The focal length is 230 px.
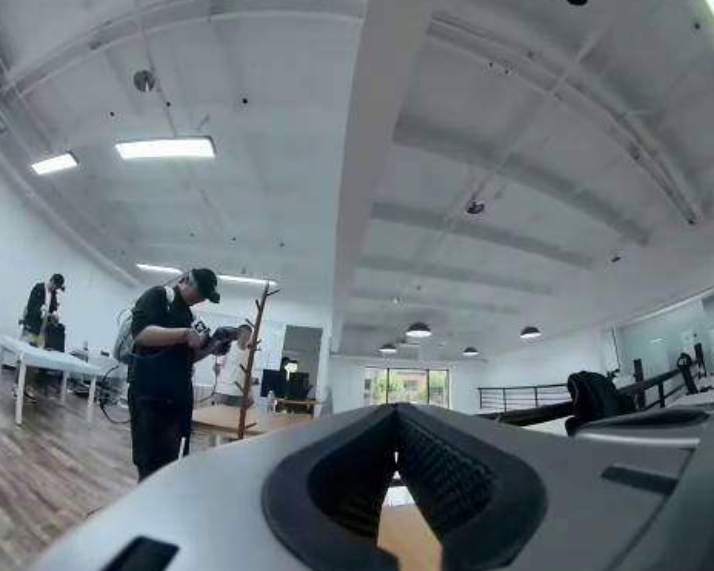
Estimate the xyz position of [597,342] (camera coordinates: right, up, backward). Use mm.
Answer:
(6739, -1599, -4387)

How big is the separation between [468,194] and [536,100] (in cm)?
168.5

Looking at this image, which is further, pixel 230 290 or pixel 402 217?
pixel 230 290

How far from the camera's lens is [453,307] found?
6.526 metres

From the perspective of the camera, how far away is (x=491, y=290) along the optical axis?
230.32 inches

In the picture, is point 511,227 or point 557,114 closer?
point 557,114

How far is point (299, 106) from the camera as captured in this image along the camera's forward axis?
2.311 meters

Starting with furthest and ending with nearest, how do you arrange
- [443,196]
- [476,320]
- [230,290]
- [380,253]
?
[476,320] → [230,290] → [380,253] → [443,196]

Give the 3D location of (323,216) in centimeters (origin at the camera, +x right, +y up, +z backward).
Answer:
(-60.2, 123.0, -410.3)

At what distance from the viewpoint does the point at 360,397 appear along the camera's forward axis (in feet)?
21.818

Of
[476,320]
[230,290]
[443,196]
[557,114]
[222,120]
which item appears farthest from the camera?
[476,320]

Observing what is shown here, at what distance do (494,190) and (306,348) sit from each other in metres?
5.459

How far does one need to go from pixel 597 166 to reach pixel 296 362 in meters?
7.190

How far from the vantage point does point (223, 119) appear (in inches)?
96.31

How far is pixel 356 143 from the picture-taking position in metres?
1.018

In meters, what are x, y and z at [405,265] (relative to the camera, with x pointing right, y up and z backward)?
(1.107, 0.469, -5.261)

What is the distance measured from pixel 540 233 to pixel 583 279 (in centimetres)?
296.1

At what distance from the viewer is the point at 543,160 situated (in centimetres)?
228.0

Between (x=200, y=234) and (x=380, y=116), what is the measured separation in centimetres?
543.3

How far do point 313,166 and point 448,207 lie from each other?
86.71 inches

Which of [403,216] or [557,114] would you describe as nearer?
[557,114]

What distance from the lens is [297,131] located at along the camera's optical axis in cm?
262.1

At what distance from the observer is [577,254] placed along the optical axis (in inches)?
156.54
